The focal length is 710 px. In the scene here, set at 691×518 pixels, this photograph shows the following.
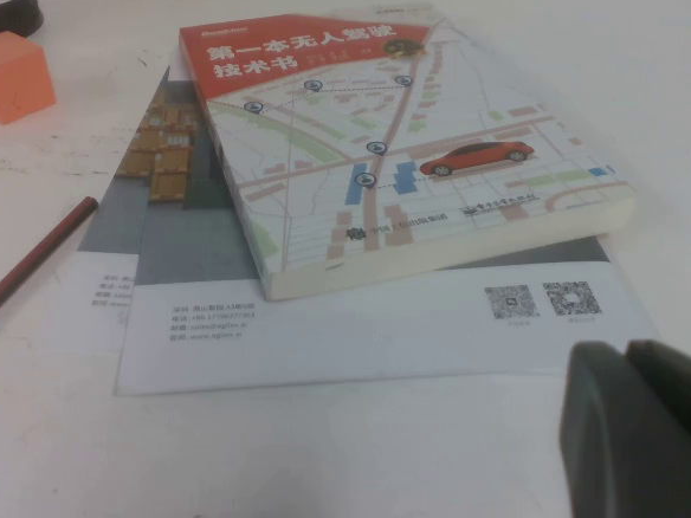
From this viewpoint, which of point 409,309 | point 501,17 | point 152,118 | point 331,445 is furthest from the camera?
point 501,17

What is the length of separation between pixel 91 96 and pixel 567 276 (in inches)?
11.37

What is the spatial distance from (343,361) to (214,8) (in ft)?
1.155

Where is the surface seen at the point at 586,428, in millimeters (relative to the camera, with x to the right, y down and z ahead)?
(35, 25, 107)

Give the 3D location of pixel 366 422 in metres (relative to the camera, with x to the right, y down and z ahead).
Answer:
(0.007, 0.058, 0.251)

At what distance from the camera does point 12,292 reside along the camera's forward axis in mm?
293

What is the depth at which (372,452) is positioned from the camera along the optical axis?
242mm

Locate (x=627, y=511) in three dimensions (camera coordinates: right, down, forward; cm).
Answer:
(2.6, 2.4, 6.8)

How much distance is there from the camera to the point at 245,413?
25.2cm

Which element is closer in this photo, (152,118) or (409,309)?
(409,309)

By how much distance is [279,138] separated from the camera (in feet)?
1.160

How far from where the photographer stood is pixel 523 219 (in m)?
0.308

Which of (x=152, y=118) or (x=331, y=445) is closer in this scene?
(x=331, y=445)

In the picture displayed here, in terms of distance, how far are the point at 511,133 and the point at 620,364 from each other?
273mm

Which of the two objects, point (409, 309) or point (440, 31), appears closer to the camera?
point (409, 309)

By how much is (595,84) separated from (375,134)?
175 millimetres

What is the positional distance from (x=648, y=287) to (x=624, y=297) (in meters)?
0.015

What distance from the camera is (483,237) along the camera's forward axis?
1.001 feet

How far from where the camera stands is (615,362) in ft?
0.341

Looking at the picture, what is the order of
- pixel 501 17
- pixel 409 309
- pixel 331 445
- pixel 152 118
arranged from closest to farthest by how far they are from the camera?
1. pixel 331 445
2. pixel 409 309
3. pixel 152 118
4. pixel 501 17

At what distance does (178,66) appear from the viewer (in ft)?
1.482

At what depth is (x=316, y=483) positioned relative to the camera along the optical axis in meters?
0.233

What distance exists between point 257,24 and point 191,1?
0.111 meters
